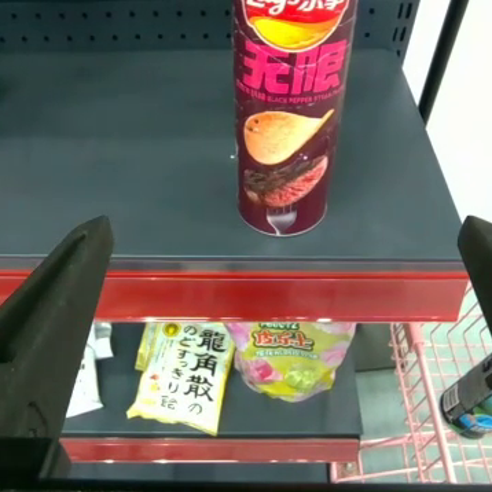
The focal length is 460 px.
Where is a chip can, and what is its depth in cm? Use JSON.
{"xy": [477, 403], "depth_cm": 49.4}
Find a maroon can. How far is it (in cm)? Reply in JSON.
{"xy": [294, 33], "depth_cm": 20.1}
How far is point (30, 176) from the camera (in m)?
0.364
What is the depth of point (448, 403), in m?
0.545
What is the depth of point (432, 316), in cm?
31.6
